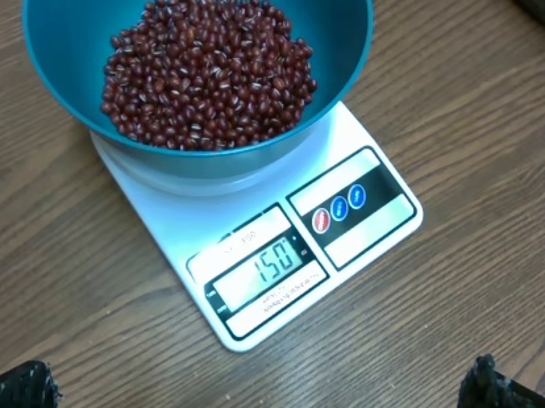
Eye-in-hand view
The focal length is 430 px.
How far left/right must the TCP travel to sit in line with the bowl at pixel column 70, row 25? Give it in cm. 10.3 to the left
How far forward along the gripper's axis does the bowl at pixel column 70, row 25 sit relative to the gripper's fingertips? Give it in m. 0.182
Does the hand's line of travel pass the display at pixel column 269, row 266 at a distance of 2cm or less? no
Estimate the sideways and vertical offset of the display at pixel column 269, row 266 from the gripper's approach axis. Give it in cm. 0.4 to the right / 5.6 down
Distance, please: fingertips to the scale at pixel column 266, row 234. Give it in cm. 16.6
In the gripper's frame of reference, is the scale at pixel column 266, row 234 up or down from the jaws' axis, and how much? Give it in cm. 4.0 down
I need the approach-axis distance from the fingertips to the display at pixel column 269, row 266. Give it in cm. 14.9
